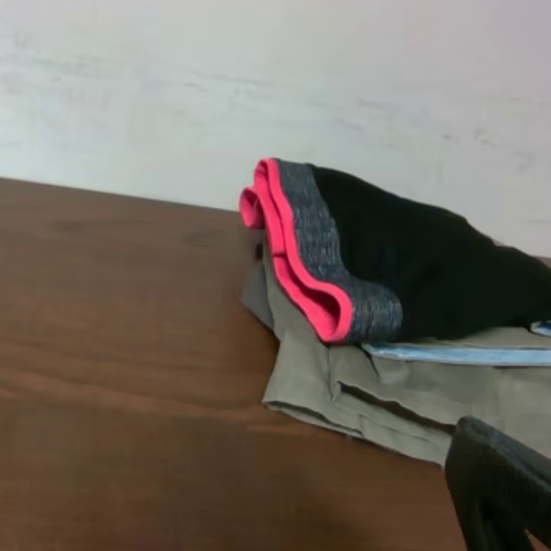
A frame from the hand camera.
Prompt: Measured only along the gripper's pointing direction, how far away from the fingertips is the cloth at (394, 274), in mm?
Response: Approx. 269 millimeters.

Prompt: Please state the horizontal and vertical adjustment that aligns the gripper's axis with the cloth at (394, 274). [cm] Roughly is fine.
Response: 14 centimeters to the right; 8 centimeters down.

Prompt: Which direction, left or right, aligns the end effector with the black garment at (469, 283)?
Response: Right.

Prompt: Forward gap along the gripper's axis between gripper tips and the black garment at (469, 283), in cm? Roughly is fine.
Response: Approx. 27 centimeters.

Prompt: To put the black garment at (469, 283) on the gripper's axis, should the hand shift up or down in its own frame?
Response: Down.

